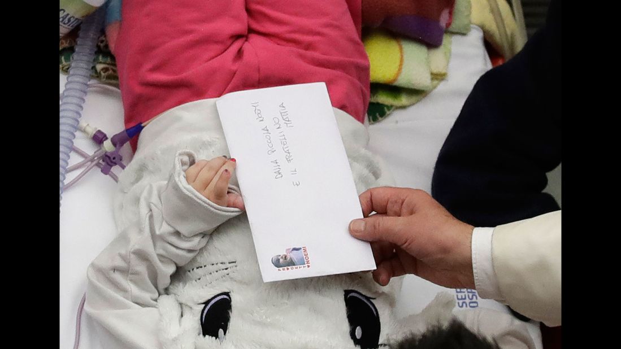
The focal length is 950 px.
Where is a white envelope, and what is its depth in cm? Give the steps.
Pixel: (294, 181)
Endpoints: (264, 88), (324, 274)
Apparent span = sqrt((324 - 264)^2 + (274 - 88)^2) = 195 px
Actual span: about 19.6 cm
Distance = focal length * actual span / apparent span = 950 * 19.6 / 195 = 95.5 cm
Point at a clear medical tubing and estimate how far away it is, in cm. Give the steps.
Pixel: (77, 87)
Endpoints: (60, 199), (99, 7)
Apparent span = sqrt((99 - 60)^2 + (199 - 7)^2) = 196 px
Actual span: about 23.9 cm
Distance = focal length * actual span / apparent span = 950 * 23.9 / 196 = 115.8 cm
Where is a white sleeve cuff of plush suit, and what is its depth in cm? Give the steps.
Pixel: (191, 201)
Endpoints: (175, 156), (208, 230)
Apparent span = sqrt((208 - 175)^2 + (230 - 156)^2) = 81 px
Actual span: about 8.1 cm
Distance = focal length * actual span / apparent span = 950 * 8.1 / 81 = 95.0 cm
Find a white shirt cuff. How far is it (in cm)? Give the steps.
Pixel: (484, 264)
Endpoints: (479, 227), (489, 298)
Apparent span = sqrt((489 - 479)^2 + (298 - 227)^2) = 72 px
Actual span: about 6.8 cm
Distance = focal length * actual span / apparent span = 950 * 6.8 / 72 = 89.7 cm
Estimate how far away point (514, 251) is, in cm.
87.5
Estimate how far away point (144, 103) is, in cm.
109.1
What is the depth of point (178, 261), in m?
0.971
